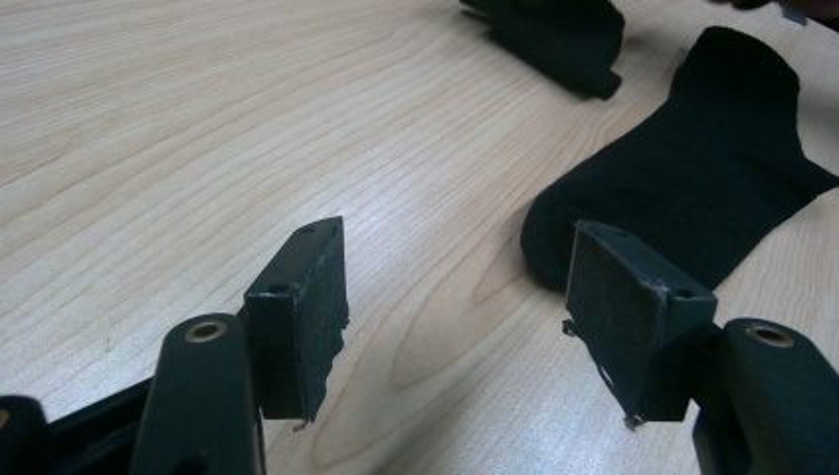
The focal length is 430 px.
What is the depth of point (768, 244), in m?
0.19
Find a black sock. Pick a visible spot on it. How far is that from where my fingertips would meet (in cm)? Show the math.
Where the fingertips would meet: at (456, 266), depth: about 11.4 cm
Black sock: at (707, 177), depth: about 20.3 cm
Forward = object depth - fingertip depth = 20.3 - 11.4 = 8.9 cm
Right of the fingertips: about 12.7 cm
Down from the fingertips: about -3.6 cm
Distance = sqrt(forward^2 + right^2 + down^2) = sqrt(8.9^2 + 12.7^2 + (-3.6)^2) = 15.9 cm
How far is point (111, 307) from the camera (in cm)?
11.8
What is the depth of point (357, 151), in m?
0.17
